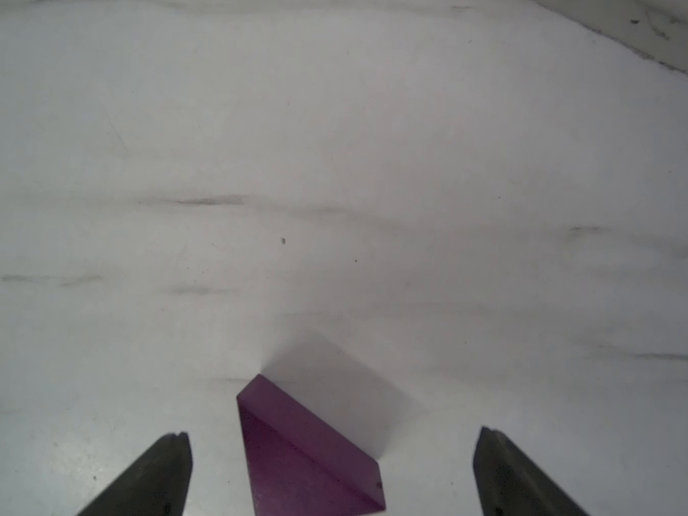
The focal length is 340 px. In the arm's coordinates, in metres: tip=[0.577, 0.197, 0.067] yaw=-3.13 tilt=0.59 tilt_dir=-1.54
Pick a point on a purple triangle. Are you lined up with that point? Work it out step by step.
Purple triangle: pixel (303, 469)
Spot straight below the gripper: (336, 406)
Error right in the picture ~ -0.011 m
Error up in the picture ~ -0.011 m
Picture right, in the arm's axes = (cos(yaw), sin(yaw)) = (cos(-3.13), sin(-3.13)) = (-1.000, -0.012)
Picture up, in the arm's axes = (-sin(yaw), cos(yaw)) = (0.012, -1.000)
Move = error right * picture right + error up * picture up = -0.011 * (-1.000, -0.012) + (-0.011) * (0.012, -1.000) = (0.011, 0.011) m
Target = tip + move = (0.577, 0.197) + (0.011, 0.011) = (0.588, 0.208) m
Length of the move = sqrt(0.011**2 + 0.011**2) = 0.016 m
Lined up (within 0.02 m)? 0.016 < 0.02, so yes
